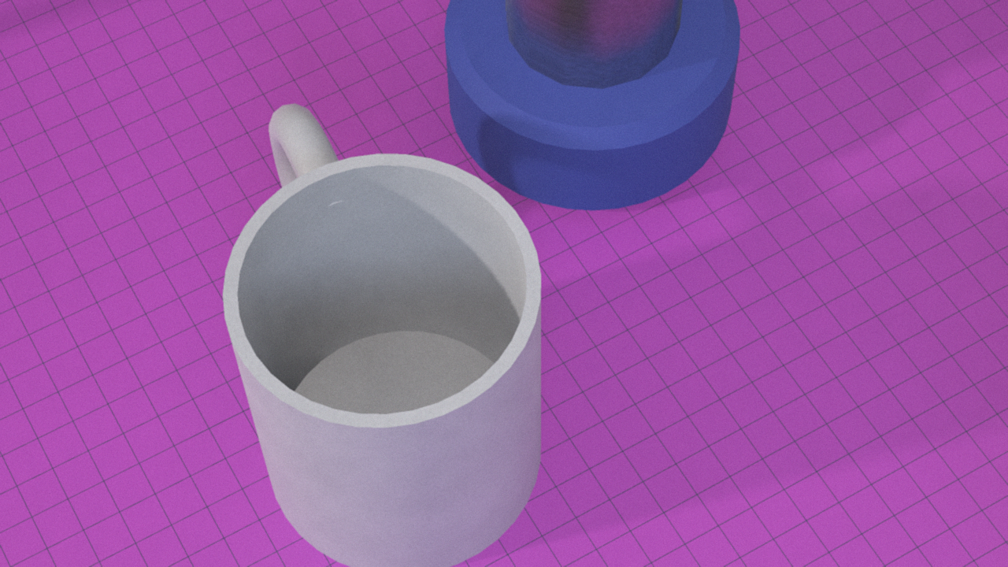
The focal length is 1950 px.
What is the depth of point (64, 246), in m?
0.499
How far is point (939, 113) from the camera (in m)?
0.516
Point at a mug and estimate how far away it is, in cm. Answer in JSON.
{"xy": [387, 335], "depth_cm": 47.9}
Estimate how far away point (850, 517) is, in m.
0.457
